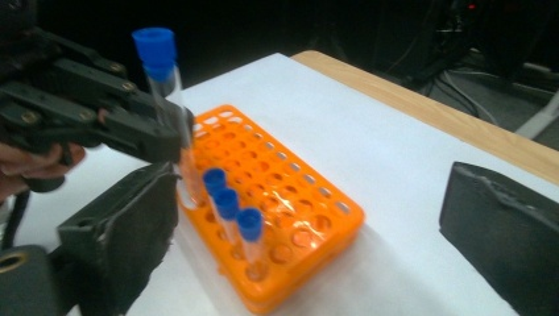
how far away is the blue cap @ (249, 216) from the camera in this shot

Around 0.174m.

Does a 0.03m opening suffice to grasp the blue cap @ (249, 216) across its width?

Yep.

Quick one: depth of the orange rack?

Around 0.251m.

